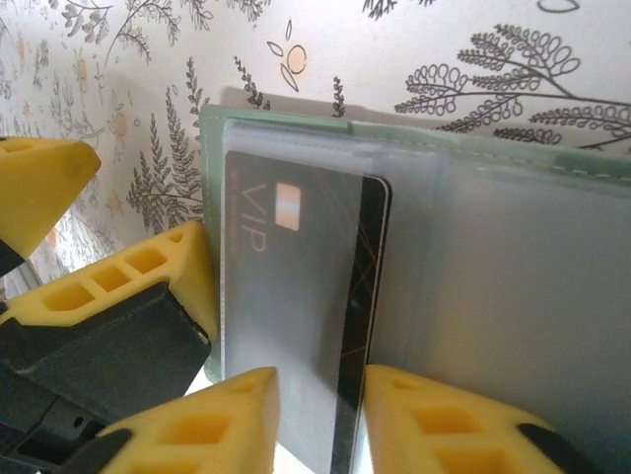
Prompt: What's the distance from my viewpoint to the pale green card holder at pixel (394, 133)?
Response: 8.1 cm

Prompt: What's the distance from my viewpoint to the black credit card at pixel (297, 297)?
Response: 10.1 cm

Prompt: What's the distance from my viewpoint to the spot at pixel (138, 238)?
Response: 19.4 cm

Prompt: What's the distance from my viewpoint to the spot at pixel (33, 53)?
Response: 27.7 cm

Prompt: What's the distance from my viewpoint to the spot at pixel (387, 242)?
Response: 8.1 cm

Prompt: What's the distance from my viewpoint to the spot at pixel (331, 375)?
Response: 9.8 cm

